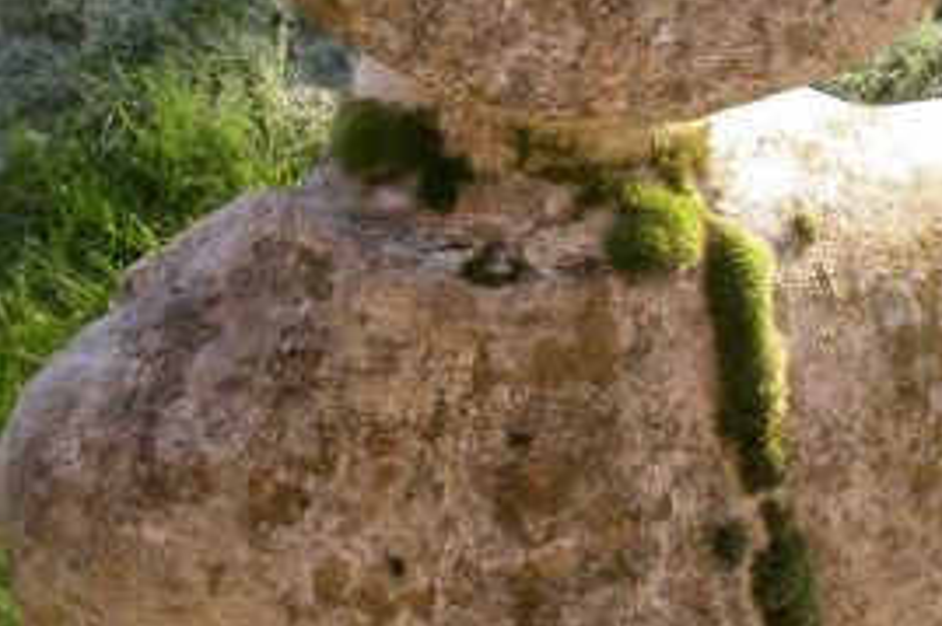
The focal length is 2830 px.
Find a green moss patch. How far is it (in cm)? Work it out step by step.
Pixel: (747, 354)
Endpoints: (730, 225), (765, 487)
Apparent span = sqrt((765 - 730)^2 + (487 - 225)^2) = 264 px
Physical span: about 10.2 cm
Distance from the camera = focal length * physical span / apparent span = 2830 * 10.2 / 264 = 109.3 cm
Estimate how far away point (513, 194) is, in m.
1.101
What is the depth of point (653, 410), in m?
1.078
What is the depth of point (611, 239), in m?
1.090
